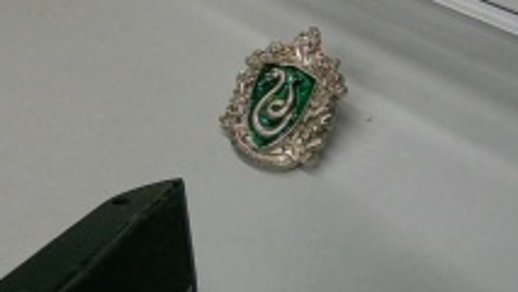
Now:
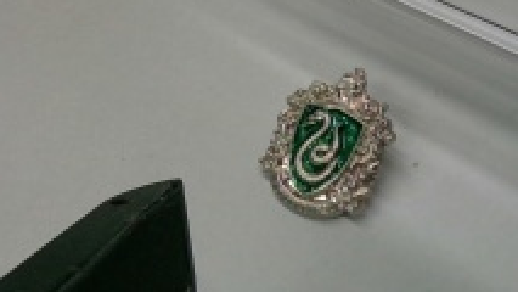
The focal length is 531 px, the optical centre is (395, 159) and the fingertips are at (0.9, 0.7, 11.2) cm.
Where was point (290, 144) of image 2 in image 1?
[248, 102]
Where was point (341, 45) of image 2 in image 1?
[301, 11]
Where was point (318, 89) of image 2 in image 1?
[275, 49]
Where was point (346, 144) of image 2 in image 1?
[300, 99]
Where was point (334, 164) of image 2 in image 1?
[288, 117]
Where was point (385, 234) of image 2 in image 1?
[339, 185]
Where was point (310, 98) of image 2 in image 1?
[267, 57]
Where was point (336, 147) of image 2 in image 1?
[291, 101]
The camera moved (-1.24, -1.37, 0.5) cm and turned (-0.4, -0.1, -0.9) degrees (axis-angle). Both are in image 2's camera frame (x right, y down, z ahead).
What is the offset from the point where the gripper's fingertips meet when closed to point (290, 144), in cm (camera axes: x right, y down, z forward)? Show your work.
Same point in image 1: (248, 102)
Lens distortion: small
With the camera's turn undone = (248, 102) rotated by (0.4, 0.1, 0.9) degrees = (250, 96)
Shift in y = 96 − 144 = -48 px
Pixels from centre = 96 − 159 = -63 px
Depth = (focal length × move down − pixels from centre × move ahead) ÷ shift = (531 × (-1.37) − (-63) × 0.5) ÷ (-48) = (-727.47 − (-31.5)) ÷ (-48) = -695.97 ÷ (-48) = 14.5 cm
Right of the camera = (x − centre x) × depth ÷ focal length = (290 − 395) × 14.5 ÷ 531 = -2.9 cm
Down from the camera = (y − centre y) × depth ÷ focal length = (144 − 159) × 14.5 ÷ 531 = -0.4 cm
Offset = (right, down, depth) − fingertips = (-2.9, -0.4, 14.5) − (0.9, 0.7, 11.2) = (-3.8, -1.1, 3.3) cm
Between the fingers? no
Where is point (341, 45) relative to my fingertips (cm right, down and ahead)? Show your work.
Same point in image 1: (301, 11)
Lens distortion: small
With the camera's turn undone = (301, 11) rotated by (0.4, 0.1, 0.9) degrees = (304, 6)
Shift in y = 6 − 45 = -39 px
Pixels from centre = 6 − 159 = -153 px
Depth = (focal length × move down − pixels from centre × move ahead) ÷ shift = (531 × (-1.37) − (-153) × 0.5) ÷ (-39) = (-727.47 − (-76.5)) ÷ (-39) = -650.97 ÷ (-39) = 16.7 cm
Right of the camera = (x − centre x) × depth ÷ focal length = (341 − 395) × 16.7 ÷ 531 = -1.7 cm
Down from the camera = (y − centre y) × depth ÷ focal length = (45 − 159) × 16.7 ÷ 531 = -3.6 cm
Offset = (right, down, depth) − fingertips = (-1.7, -3.6, 16.7) − (0.9, 0.7, 11.2) = (-2.6, -4.3, 5.5) cm
Between the fingers? no
